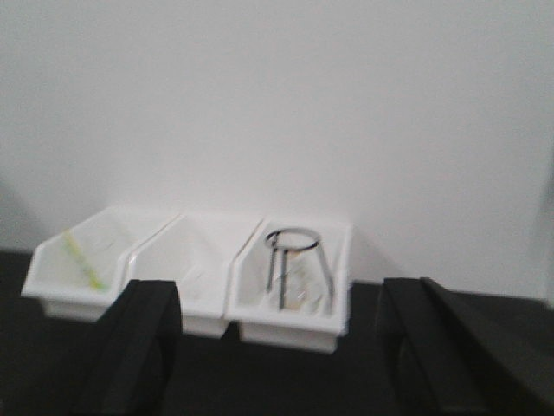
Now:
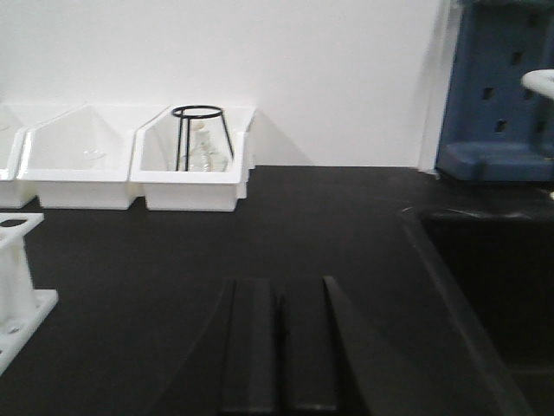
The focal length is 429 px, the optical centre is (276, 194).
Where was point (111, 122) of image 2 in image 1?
[206, 231]
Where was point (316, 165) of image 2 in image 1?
hidden
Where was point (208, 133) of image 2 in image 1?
[304, 259]
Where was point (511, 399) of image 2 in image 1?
out of view
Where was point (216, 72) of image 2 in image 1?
[314, 187]
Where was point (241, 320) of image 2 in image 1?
on the gripper
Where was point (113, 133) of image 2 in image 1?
[208, 241]
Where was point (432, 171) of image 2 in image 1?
out of view
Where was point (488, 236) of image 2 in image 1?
out of view
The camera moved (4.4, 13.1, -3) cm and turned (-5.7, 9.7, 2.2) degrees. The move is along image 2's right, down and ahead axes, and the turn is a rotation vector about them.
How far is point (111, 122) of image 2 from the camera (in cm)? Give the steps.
Same point in image 1: (206, 231)
Lens distortion: small
Without the rotation = (206, 231) rotated by (5.7, -9.7, -2.2) degrees = (130, 193)
Parallax in y = 193 - 122 = 71 px
Pixels from centre = 193 - 194 = -1 px
Depth = (focal length × move down - pixels from centre × move ahead) / parallax = (429 × 13.1 - (-1) × (-3)) / 71 = (5619.9 - 3) / 71 = 5616.9 / 71 = 79.1 cm
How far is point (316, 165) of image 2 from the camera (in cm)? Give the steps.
Same point in image 1: hidden, so can't triangulate
Estimated depth ≈ 82.8 cm
